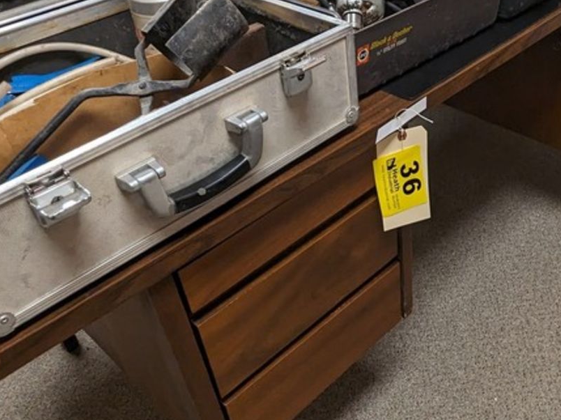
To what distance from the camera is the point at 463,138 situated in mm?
1961

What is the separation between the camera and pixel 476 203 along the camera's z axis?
1.72m

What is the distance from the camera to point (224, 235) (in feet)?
2.26

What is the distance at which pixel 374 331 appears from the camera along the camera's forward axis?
3.41 feet

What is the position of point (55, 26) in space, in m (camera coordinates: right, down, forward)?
(-0.29, -0.24, 0.90)

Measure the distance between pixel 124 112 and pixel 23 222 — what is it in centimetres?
26

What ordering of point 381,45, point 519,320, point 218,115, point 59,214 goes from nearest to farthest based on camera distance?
1. point 59,214
2. point 218,115
3. point 381,45
4. point 519,320

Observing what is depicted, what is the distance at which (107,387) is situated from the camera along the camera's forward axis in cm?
145

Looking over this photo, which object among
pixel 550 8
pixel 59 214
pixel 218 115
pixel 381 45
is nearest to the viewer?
pixel 59 214

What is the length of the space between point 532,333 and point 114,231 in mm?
1076

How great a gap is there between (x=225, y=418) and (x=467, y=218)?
3.38 ft

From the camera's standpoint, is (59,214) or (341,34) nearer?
(59,214)

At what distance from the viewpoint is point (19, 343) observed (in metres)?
0.57

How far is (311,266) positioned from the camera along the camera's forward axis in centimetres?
85

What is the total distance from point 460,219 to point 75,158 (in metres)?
1.31

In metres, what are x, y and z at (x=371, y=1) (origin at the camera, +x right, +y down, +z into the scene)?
(0.12, -0.27, 0.82)

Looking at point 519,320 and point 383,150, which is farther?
point 519,320

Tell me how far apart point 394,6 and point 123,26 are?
390 millimetres

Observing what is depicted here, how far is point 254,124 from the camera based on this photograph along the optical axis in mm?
623

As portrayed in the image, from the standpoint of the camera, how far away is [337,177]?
807 mm

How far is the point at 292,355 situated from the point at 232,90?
44 cm

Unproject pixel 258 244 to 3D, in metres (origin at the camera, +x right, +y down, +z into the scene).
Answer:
(-0.02, 0.04, 0.76)

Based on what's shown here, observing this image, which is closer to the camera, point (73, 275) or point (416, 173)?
point (73, 275)
